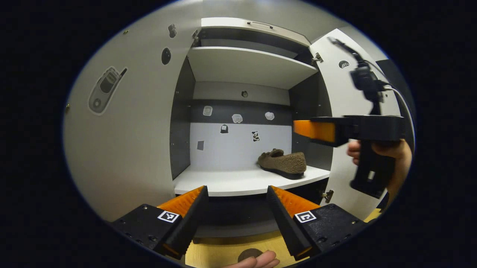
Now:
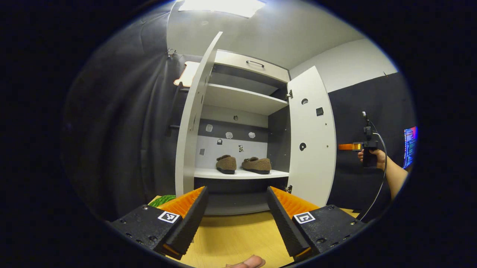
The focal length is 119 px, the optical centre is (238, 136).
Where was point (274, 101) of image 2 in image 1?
[296, 65]
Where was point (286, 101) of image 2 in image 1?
[314, 66]
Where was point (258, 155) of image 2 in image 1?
[281, 145]
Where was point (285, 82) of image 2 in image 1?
[306, 46]
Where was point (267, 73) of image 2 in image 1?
[277, 33]
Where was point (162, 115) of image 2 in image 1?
hidden
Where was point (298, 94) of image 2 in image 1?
[329, 56]
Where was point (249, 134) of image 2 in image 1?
[266, 114]
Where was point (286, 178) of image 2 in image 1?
[325, 181]
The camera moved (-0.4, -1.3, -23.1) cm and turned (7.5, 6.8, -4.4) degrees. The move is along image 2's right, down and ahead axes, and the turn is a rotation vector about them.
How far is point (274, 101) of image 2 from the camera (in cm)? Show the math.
Same point in image 1: (296, 65)
Lens distortion: too large to triangulate
Depth by eye ≈ 61.6 cm
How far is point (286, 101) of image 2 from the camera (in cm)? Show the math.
Same point in image 1: (314, 66)
Lens distortion: too large to triangulate
Depth by eye ≈ 63.2 cm
